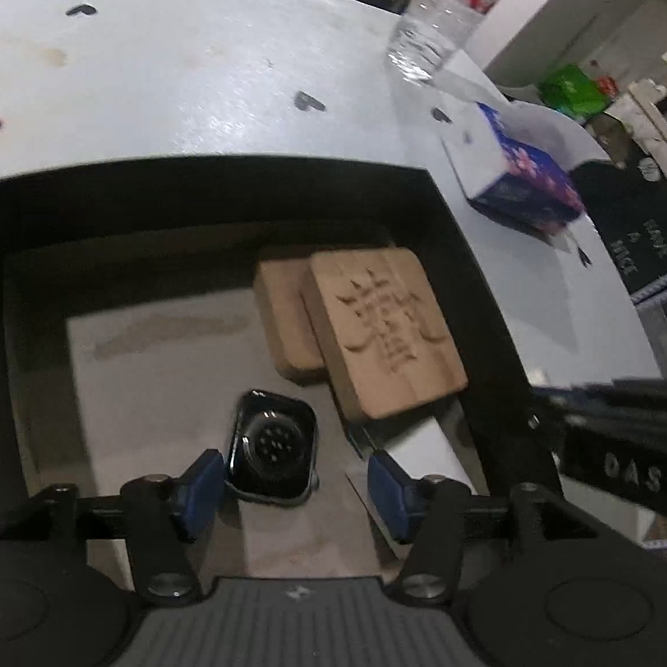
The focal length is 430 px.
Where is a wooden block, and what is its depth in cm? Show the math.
Position in the image: (382, 333)
Edge pixels: (354, 250), (408, 408)
Size in pixels = sqrt((408 - 354)^2 + (408 - 250)^2) = 167 px
Real size ≈ 7.5 cm
Distance from the camera = focal length * real size / size in pixels = 430 * 7.5 / 167 = 19.3 cm
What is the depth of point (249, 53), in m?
0.287
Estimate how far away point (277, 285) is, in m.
0.195
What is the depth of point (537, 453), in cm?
16.6
